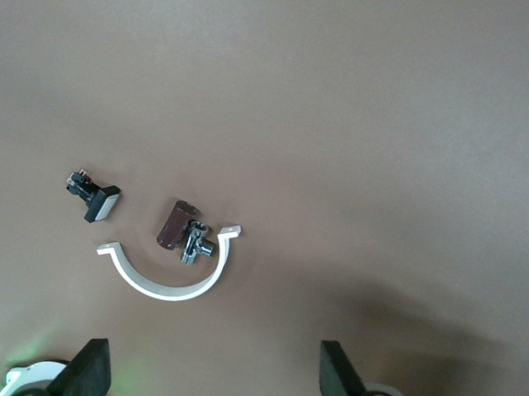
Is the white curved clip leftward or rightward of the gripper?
Left.
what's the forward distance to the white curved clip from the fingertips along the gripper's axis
13.2 in.
